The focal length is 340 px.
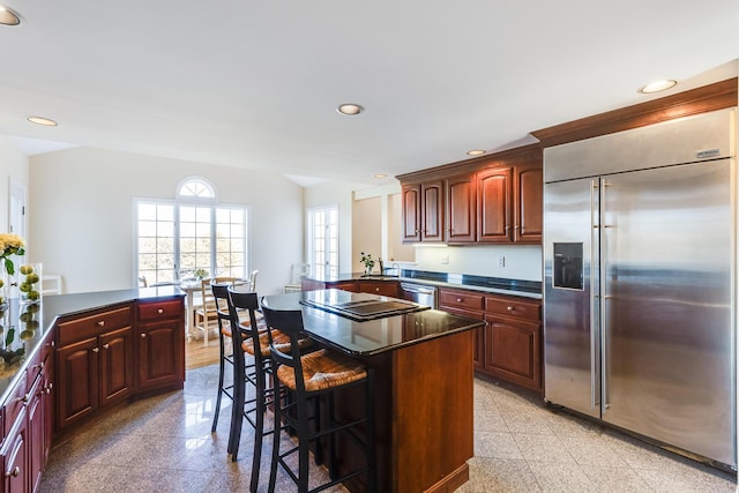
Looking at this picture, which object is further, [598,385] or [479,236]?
[479,236]

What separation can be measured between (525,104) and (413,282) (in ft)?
8.06

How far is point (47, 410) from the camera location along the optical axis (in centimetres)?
197

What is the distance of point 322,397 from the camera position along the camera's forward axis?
200 centimetres

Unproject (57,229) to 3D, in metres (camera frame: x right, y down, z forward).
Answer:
(-4.47, -0.25, 4.92)

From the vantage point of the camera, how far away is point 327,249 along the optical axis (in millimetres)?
6738

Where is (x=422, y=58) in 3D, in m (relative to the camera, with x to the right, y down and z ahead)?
(0.26, -0.94, 1.71)

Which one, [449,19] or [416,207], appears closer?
[449,19]

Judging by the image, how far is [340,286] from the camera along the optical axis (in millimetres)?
4438

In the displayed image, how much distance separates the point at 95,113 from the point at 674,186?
3.90m

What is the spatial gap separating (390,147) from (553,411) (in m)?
2.66

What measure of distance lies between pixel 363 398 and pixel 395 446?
275 millimetres

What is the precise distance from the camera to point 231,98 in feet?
7.15

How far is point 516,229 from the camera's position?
10.9 feet

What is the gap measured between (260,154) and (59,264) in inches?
149

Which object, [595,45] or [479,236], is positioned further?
[479,236]

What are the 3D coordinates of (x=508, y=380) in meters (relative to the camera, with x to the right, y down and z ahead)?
(1.27, 1.23, 3.15)

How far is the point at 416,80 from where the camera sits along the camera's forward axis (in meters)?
1.94

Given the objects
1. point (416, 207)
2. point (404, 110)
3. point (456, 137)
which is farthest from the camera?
point (416, 207)

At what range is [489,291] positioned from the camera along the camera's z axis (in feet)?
10.9

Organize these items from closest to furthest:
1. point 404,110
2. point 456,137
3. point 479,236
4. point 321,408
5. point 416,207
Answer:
1. point 321,408
2. point 404,110
3. point 456,137
4. point 479,236
5. point 416,207

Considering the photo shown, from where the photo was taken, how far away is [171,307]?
3.04 meters

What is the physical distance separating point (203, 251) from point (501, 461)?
5.60m
